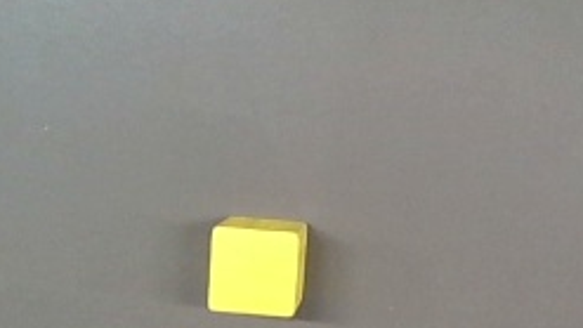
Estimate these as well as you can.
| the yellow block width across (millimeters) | 54 |
